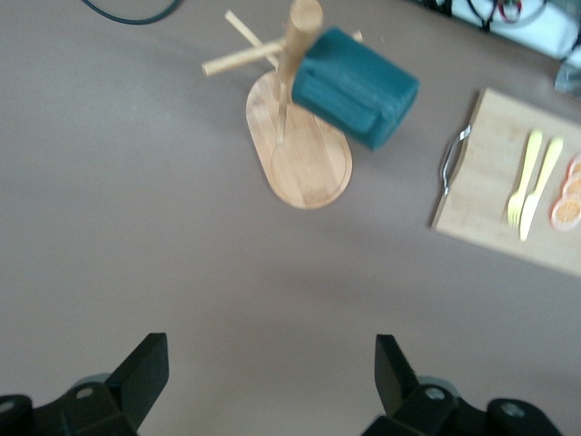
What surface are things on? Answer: They are on a plain, smooth grey-brown surface.
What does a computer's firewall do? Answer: Filters network traffic
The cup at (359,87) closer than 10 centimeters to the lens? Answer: Nope.
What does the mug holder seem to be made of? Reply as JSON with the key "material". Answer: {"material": "wood"}
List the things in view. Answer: Mug, mug tree, board with metal handle, yellow fork and knife, orange slices, cables, black gripper fingers
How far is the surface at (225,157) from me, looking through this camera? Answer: 54.5 centimeters.
